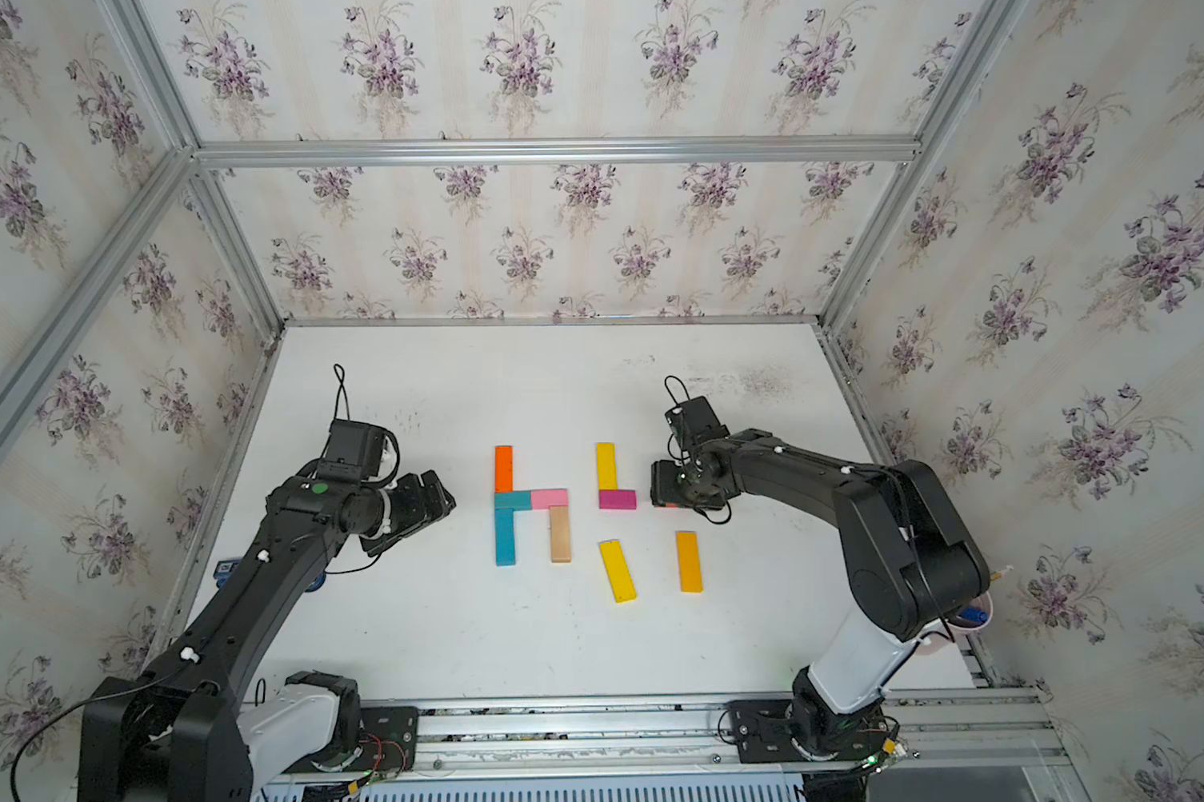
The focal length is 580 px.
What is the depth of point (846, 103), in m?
0.94
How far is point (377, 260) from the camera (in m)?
1.15
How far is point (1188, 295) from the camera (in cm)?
61.3
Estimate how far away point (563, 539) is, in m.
0.92
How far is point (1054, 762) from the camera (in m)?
0.74
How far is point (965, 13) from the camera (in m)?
0.84
